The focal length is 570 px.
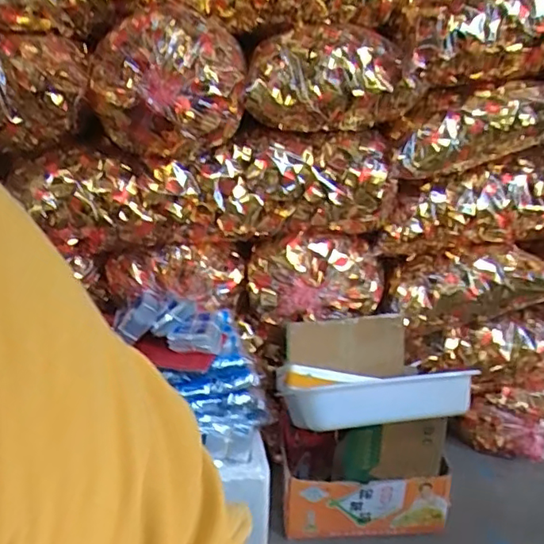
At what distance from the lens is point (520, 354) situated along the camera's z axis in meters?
1.297

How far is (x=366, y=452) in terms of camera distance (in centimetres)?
113.4

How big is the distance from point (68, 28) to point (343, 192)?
0.613m

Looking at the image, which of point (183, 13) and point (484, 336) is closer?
point (183, 13)

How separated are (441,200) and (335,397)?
515mm

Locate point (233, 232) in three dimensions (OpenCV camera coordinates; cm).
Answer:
(-8.0, -8.2, 119.1)

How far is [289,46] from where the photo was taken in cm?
114.2

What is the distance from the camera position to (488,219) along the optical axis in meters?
1.236

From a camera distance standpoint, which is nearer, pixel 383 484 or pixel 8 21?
pixel 8 21

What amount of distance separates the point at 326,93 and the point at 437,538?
3.556 feet

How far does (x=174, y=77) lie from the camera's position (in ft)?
3.384

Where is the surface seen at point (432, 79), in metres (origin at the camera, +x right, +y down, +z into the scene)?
(0.331, -0.397, 1.180)

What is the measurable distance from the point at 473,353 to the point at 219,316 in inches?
23.37

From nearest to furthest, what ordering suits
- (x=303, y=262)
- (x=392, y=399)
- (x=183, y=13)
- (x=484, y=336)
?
1. (x=392, y=399)
2. (x=183, y=13)
3. (x=303, y=262)
4. (x=484, y=336)

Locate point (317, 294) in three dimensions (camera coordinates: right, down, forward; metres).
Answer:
(0.096, 0.047, 1.202)

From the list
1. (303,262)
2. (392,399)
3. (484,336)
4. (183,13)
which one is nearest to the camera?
(392,399)

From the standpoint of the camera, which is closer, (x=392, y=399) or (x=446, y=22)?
(x=392, y=399)

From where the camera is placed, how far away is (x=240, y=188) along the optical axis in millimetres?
1137

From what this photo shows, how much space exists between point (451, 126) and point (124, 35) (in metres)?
0.657

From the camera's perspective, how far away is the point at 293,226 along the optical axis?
119.4 centimetres

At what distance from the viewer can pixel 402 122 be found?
1.175m

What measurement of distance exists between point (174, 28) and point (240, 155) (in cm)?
27.0

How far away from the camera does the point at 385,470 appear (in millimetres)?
1122
